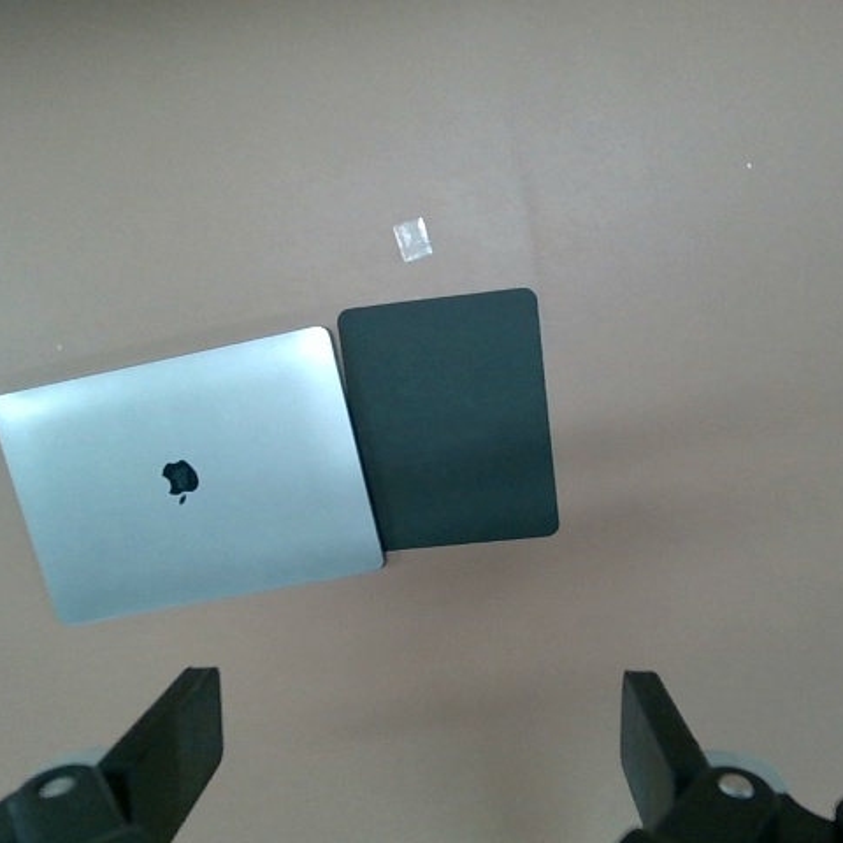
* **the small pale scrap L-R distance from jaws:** 3cm left
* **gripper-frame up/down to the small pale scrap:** 18cm up
